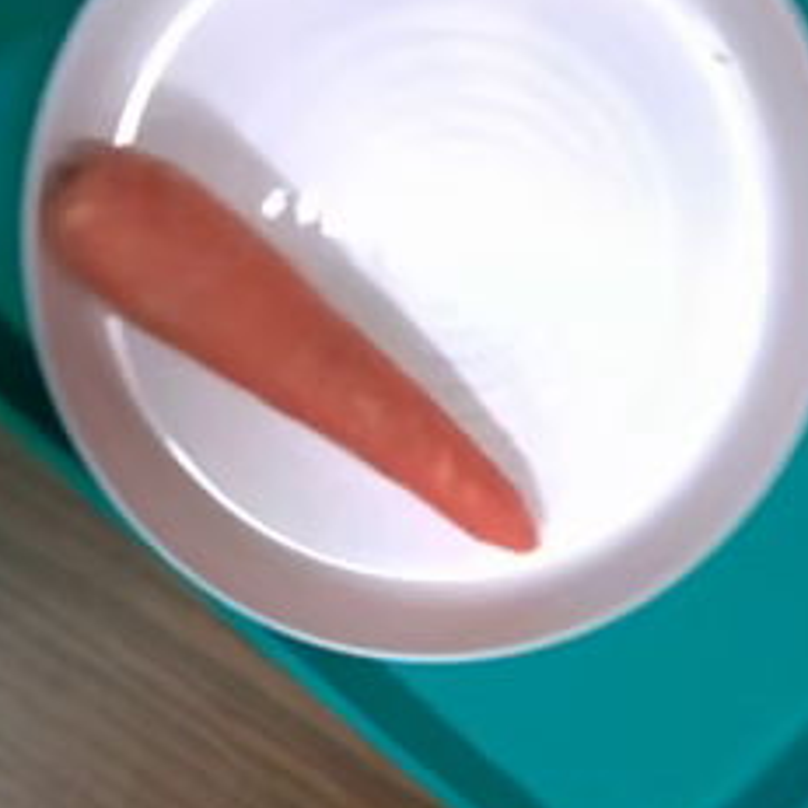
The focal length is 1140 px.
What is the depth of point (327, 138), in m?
0.25
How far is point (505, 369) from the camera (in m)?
0.28
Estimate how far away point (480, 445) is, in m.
0.28
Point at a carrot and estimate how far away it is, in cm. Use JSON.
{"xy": [145, 236], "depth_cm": 21.5}
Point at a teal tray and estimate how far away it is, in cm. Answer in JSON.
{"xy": [648, 750], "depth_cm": 32.4}
